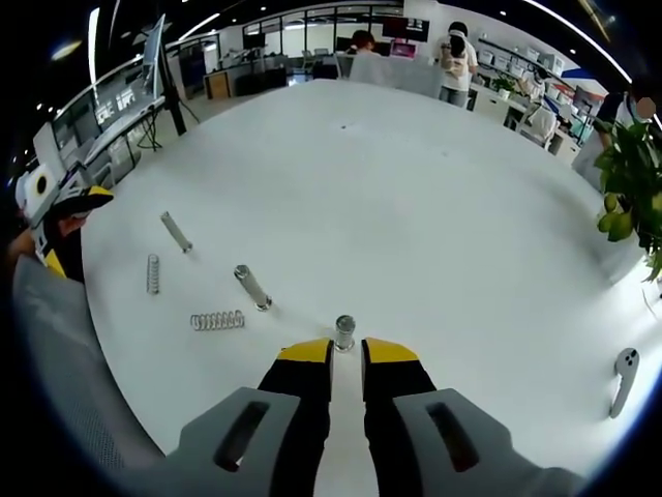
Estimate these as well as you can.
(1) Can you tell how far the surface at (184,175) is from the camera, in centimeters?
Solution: Around 33 cm
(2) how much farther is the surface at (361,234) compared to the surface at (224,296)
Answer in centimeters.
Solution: Around 5 cm
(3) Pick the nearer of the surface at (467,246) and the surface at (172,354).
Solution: The surface at (172,354)
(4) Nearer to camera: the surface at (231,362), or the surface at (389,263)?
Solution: The surface at (231,362)
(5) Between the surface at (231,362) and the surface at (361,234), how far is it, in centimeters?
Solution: Around 18 cm
